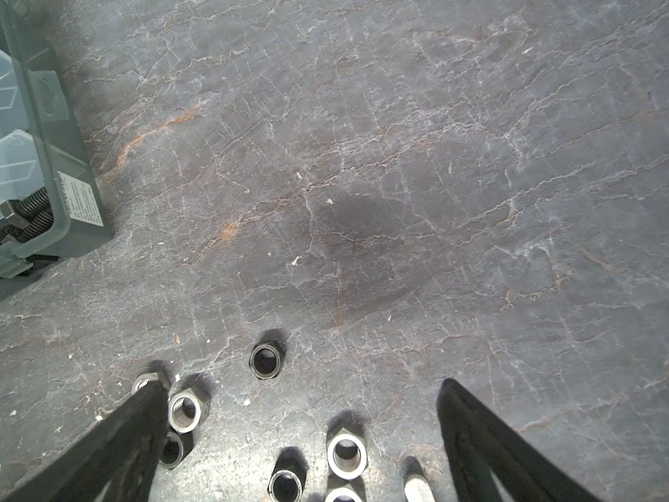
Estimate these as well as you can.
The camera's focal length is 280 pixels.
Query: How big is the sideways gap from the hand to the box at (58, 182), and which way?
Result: Left 15.8cm.
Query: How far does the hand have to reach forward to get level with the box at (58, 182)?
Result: 12.1cm.
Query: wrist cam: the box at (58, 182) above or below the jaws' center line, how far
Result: Up 3.6cm.
